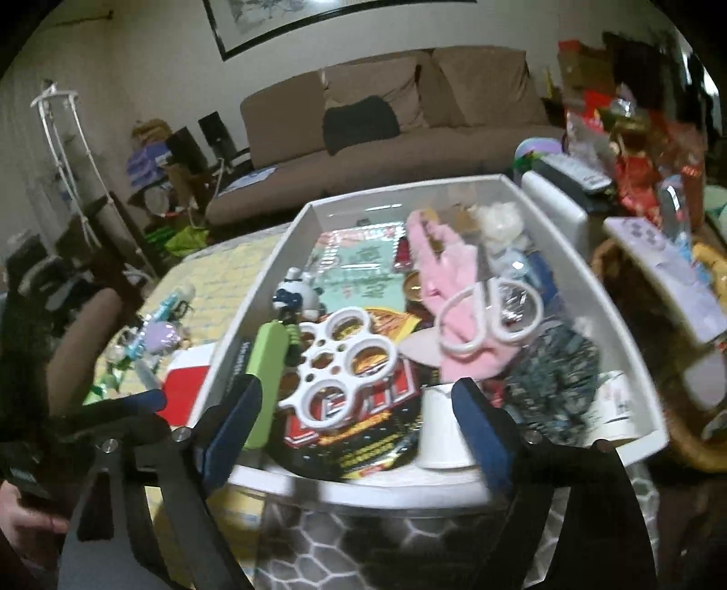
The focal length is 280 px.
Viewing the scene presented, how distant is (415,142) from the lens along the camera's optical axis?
3.351 ft

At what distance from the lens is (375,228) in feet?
1.347

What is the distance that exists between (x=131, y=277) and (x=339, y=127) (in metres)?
1.334

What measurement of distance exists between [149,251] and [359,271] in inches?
59.77

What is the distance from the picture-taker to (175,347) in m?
0.391

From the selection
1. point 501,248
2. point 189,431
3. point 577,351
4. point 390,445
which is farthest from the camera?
point 501,248

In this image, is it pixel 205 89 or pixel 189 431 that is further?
pixel 205 89

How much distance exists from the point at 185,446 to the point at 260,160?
1.771 meters

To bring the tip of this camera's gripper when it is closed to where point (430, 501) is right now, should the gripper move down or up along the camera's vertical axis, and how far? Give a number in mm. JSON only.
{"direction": "down", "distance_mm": 54}

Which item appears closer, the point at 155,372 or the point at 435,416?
the point at 435,416

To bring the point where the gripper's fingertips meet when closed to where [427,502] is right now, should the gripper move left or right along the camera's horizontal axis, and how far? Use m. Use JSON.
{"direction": "right", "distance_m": 0.031}

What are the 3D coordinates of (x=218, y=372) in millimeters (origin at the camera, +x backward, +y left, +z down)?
(-196, 108, 56)

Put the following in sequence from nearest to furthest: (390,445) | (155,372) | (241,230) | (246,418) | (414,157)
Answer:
(246,418)
(390,445)
(155,372)
(414,157)
(241,230)

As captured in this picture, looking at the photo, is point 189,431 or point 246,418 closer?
point 189,431

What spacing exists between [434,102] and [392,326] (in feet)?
4.731

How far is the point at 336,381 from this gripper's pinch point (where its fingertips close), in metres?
0.071

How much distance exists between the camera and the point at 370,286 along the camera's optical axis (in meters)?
0.313

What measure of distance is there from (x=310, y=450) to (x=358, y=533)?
88 mm

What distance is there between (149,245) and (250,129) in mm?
925

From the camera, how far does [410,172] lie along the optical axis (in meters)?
0.942

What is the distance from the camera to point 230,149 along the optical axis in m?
1.578

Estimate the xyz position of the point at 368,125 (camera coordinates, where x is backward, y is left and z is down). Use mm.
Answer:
(-1172, -56, -855)

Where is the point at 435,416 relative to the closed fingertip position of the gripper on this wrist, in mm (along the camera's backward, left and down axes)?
(-11, -42, 27)

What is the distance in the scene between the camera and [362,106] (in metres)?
1.147

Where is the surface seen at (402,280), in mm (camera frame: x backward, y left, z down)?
(-309, -50, -23)

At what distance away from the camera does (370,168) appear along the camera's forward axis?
0.963 metres

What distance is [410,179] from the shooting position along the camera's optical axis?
957mm
